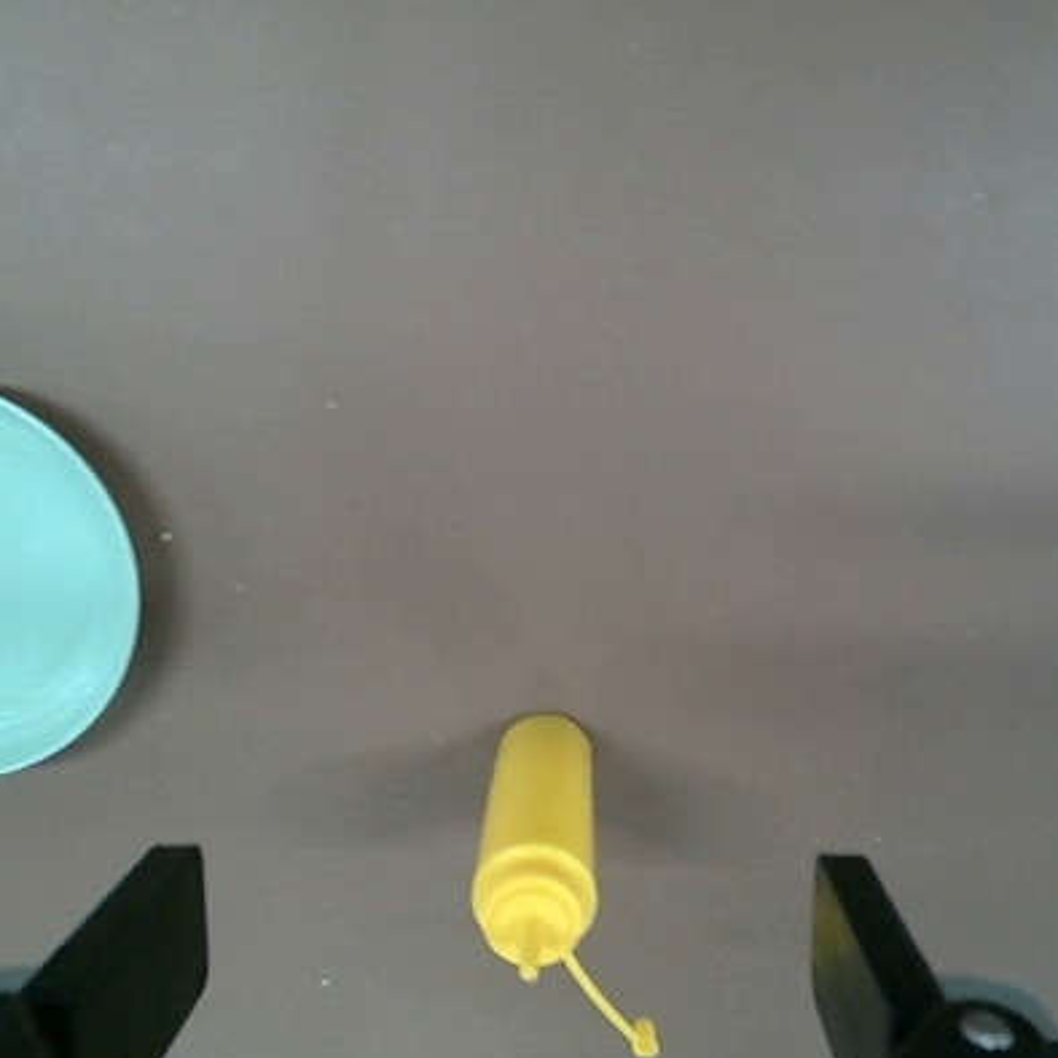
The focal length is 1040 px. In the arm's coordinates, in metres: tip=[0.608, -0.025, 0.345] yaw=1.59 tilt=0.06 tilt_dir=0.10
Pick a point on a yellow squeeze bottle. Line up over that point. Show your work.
Yellow squeeze bottle: pixel (535, 890)
Spot straight below the gripper: (553, 498)
Gap right in the picture ≈ -0.006 m
Gap up in the picture ≈ -0.123 m
Picture right, in the arm's axes = (cos(yaw), sin(yaw)) = (cos(1.59), sin(1.59)) = (-0.019, 1.000)
Picture up, in the arm's axes = (-sin(yaw), cos(yaw)) = (-1.000, -0.019)
Move = gap right × picture right + gap up × picture up = -0.006 × (-0.019, 1.000) + (-0.123) × (-1.000, -0.019) = (0.123, -0.004) m
New position = tip + move = (0.608, -0.025) + (0.123, -0.004) = (0.731, -0.029) m
Length of the move = √(0.123² + (-0.004)²) = 0.123 m
Lined up already (within 0.02 m)? 0.123 ≥ 0.02, so no
